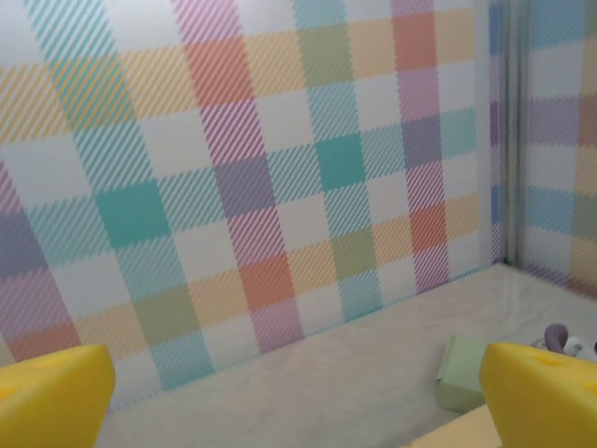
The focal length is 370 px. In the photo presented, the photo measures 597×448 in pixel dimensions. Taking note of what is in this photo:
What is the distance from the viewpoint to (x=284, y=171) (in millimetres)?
615

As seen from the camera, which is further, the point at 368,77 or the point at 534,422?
the point at 368,77

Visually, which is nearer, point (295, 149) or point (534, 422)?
point (534, 422)

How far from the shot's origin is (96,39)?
477 mm

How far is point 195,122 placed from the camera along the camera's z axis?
54.8 centimetres

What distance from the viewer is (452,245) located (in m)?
0.786

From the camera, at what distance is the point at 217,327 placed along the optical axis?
0.635 m

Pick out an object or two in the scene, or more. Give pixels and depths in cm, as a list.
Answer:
- plaid wall (280,187): 61.9 cm

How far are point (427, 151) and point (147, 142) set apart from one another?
1.656 ft

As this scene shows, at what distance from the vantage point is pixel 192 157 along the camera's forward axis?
559mm

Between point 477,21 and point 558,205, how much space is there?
0.390 metres

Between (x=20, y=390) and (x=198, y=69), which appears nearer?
(x=20, y=390)

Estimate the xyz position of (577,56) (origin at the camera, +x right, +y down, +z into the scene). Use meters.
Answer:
(0.486, -0.288, 0.619)

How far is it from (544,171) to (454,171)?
176 millimetres

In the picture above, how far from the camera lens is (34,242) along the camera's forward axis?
0.511 meters

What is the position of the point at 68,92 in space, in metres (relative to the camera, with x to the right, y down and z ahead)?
(-0.298, -0.176, 0.482)

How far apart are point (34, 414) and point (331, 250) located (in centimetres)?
62.5

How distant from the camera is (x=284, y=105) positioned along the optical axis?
58.9 cm
